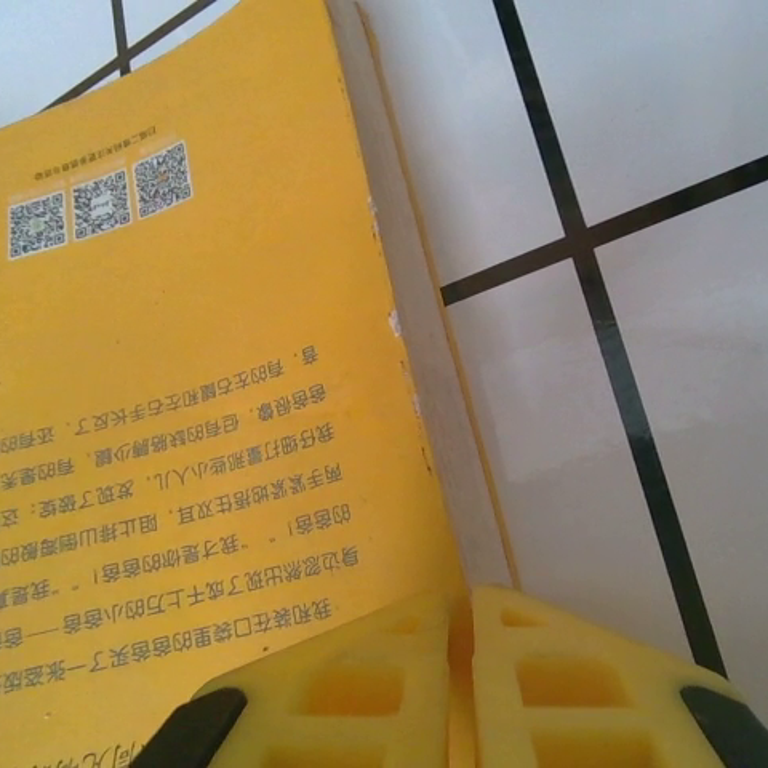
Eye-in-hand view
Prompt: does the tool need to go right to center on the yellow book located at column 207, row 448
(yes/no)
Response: no

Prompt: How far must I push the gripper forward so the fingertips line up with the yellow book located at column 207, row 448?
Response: 0.030 m

